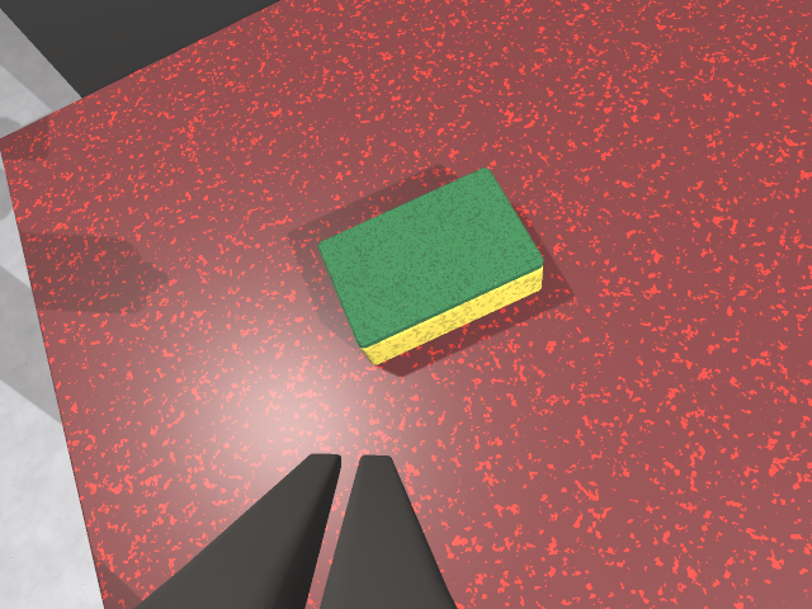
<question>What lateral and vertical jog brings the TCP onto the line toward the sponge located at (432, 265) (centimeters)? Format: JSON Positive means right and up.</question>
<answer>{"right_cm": 1.9, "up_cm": 1.8}</answer>
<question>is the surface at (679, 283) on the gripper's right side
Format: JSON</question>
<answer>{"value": true}</answer>
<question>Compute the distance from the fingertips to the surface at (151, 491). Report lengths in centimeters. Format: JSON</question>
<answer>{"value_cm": 22.3}</answer>
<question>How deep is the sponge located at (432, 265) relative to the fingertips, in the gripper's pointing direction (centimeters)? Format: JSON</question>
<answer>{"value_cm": 17.6}</answer>
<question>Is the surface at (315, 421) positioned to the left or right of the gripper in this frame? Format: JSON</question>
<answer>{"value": "left"}</answer>
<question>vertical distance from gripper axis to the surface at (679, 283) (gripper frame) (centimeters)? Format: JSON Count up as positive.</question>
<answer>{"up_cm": 0.8}</answer>
